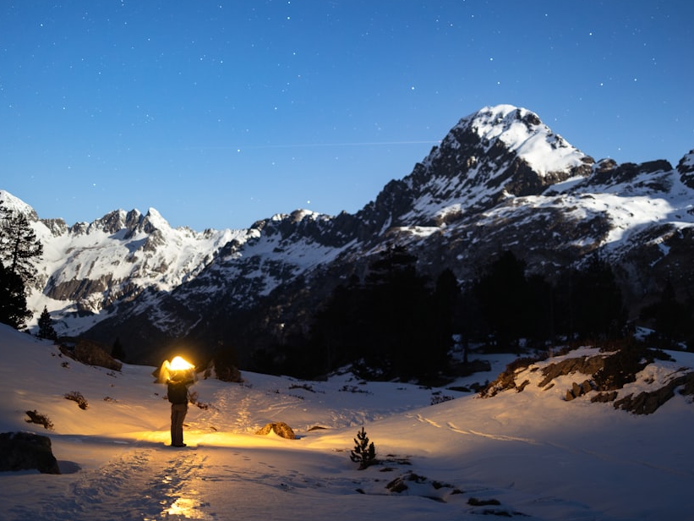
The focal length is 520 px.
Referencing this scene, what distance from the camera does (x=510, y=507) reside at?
6.80 metres

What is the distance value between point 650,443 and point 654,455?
0.72 meters

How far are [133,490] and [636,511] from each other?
6.59 meters

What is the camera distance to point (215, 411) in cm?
2077

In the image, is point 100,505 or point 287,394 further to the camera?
point 287,394

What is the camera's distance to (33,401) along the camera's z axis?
1430 cm

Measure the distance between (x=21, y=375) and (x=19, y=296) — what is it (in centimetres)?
3559

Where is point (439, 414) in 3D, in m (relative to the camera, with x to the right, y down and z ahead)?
(3.29, 5.50, 18.48)

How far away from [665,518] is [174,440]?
30.7 feet

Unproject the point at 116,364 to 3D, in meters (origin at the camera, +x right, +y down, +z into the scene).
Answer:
(-11.85, 5.33, 26.72)

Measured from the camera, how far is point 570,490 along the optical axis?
8.03m

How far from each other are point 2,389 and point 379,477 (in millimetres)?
11338

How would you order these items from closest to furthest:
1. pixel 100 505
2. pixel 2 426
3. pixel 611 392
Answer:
1. pixel 100 505
2. pixel 2 426
3. pixel 611 392

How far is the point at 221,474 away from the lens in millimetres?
8218

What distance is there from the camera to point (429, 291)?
49.3 meters

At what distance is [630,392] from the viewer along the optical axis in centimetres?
1276

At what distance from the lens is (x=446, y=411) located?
61.4ft

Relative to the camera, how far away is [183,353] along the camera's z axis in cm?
1536

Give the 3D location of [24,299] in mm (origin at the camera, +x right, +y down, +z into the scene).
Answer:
(-29475, 3603, 47530)

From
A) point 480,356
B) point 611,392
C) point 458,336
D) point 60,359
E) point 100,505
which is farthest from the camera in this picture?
point 458,336

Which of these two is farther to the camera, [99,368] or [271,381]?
[271,381]

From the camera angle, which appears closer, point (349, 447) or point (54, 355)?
point (349, 447)

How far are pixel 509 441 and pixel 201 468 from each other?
732 cm
